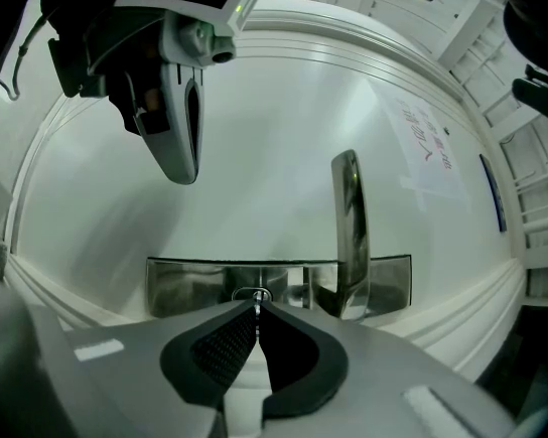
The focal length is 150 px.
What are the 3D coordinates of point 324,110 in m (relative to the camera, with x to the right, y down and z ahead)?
(0.084, -0.177, 0.215)

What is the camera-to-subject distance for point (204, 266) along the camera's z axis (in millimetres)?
144

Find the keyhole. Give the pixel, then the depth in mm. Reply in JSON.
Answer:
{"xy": [249, 295], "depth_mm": 135}

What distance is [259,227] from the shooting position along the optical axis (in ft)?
0.54

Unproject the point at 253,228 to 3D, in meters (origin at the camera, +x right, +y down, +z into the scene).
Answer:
(-0.022, 0.010, 0.163)

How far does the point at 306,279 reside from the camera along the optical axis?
0.461 ft

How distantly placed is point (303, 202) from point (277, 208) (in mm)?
31

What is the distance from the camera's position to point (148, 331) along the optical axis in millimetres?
49

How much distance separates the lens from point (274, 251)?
159 millimetres

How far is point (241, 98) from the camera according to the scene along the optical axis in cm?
21.0

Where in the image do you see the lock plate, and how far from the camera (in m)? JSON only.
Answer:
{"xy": [187, 285], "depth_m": 0.136}

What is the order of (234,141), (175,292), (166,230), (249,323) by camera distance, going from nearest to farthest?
1. (249,323)
2. (175,292)
3. (166,230)
4. (234,141)

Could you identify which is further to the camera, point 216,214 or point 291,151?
point 291,151

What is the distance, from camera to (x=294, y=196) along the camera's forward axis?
0.576 feet

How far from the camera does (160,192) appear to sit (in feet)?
0.54

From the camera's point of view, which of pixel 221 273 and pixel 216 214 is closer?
pixel 221 273

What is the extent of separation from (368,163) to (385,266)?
14.1 cm

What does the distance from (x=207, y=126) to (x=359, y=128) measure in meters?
0.23

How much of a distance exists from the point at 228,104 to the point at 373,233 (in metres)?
0.28

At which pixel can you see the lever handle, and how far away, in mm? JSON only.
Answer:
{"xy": [350, 229], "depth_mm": 101}
